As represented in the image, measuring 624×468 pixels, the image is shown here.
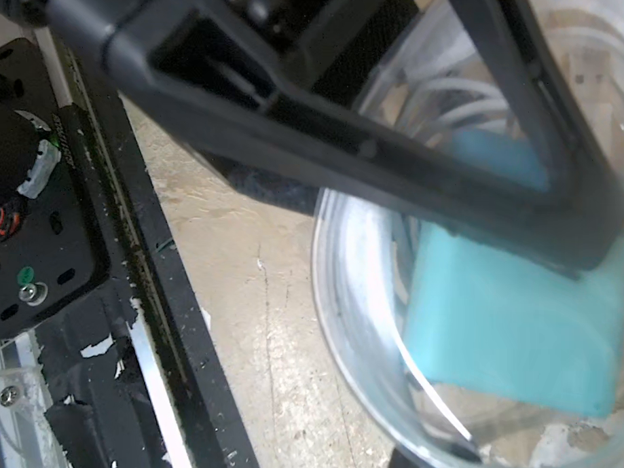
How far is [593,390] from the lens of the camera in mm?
73

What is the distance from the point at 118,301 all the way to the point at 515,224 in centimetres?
27.3

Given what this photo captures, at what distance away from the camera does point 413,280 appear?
8.5cm

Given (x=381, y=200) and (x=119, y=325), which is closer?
(x=381, y=200)

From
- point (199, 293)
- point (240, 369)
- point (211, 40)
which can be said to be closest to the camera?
point (211, 40)

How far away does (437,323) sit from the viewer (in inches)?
3.10

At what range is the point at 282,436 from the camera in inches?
9.72

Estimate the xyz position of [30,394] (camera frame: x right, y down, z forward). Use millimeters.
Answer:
(-145, 81, 300)

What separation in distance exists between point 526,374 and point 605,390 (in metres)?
0.015

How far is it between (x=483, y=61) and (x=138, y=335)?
0.852 feet

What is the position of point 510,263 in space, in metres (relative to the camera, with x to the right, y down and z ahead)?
(0.036, 0.005, 0.078)

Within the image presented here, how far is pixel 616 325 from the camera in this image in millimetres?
74

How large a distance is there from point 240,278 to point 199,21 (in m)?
0.224

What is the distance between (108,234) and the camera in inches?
12.62

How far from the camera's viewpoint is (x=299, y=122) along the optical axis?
0.232ft

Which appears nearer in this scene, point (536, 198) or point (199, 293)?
point (536, 198)

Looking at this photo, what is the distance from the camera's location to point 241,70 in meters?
0.070

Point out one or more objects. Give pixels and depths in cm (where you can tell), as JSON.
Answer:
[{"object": "teal plug block", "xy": [512, 335], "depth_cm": 7.7}, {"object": "coiled white cable", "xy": [442, 94]}]
